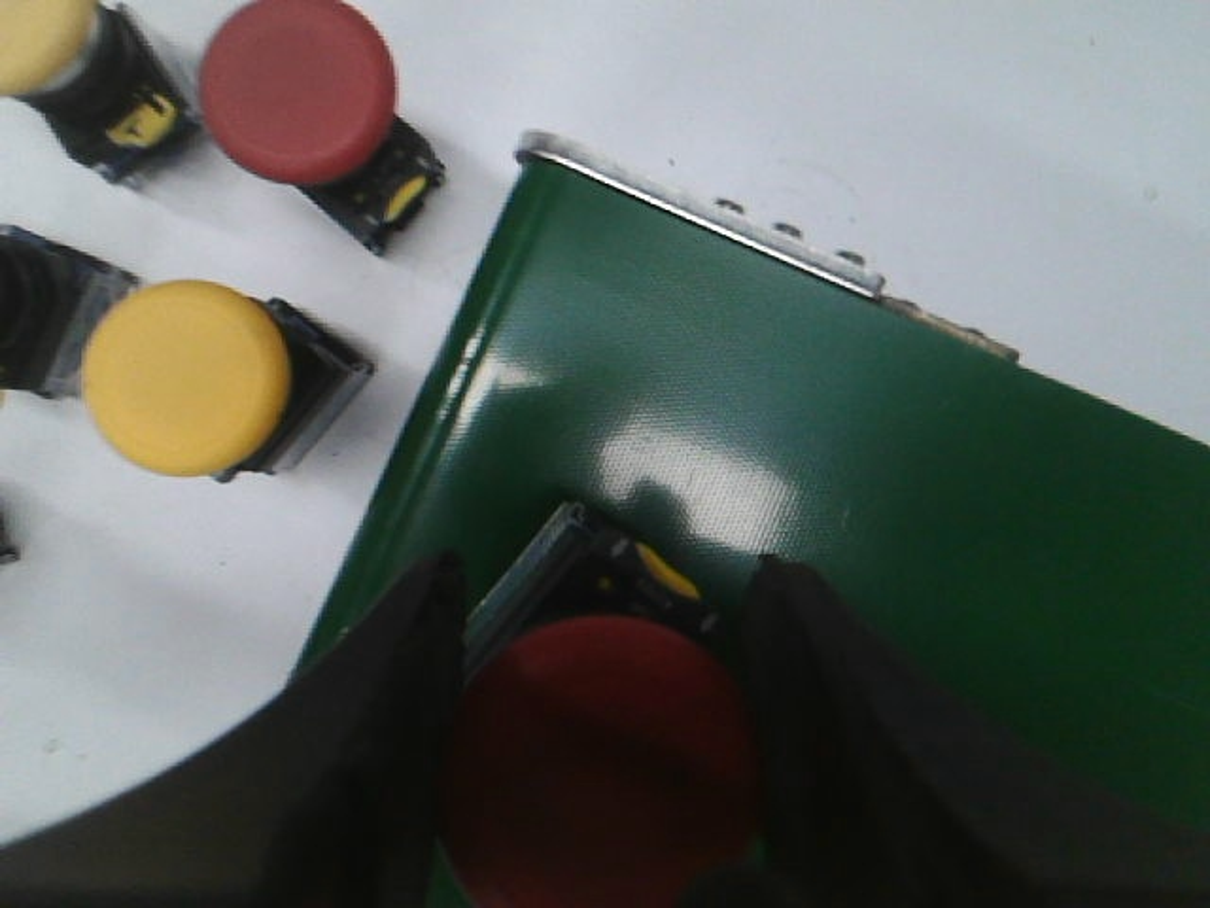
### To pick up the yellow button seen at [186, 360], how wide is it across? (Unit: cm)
3.8 cm.

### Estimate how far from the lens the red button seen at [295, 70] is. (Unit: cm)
18.3 cm.

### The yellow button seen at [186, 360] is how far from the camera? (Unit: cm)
18.0 cm.

